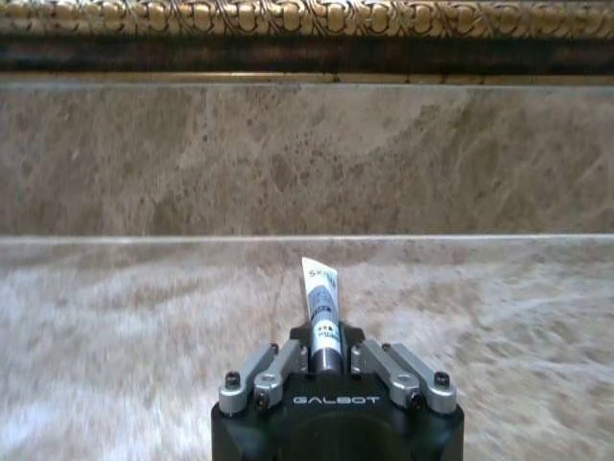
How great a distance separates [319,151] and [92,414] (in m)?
0.246

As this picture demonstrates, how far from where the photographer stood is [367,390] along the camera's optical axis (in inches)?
5.07

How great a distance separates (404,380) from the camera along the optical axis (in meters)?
0.124

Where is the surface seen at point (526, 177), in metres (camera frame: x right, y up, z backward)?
(0.236, 0.049, -0.336)

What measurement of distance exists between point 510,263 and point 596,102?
6.05 inches

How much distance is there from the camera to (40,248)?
331 mm

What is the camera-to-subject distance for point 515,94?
1.025 feet

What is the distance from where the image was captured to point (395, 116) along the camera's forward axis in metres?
0.316

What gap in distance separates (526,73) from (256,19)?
266mm

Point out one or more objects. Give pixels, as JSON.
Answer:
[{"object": "small tube", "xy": [323, 313]}]

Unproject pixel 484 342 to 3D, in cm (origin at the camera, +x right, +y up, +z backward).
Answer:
(13.0, -5.8, -22.9)

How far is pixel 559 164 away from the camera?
0.333 meters

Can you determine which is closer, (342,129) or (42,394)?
(42,394)

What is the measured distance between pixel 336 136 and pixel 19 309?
299mm

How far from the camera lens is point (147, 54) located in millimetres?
291

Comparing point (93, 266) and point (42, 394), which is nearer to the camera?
point (42, 394)

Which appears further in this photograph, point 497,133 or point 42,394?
point 497,133

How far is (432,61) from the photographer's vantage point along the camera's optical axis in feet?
0.985
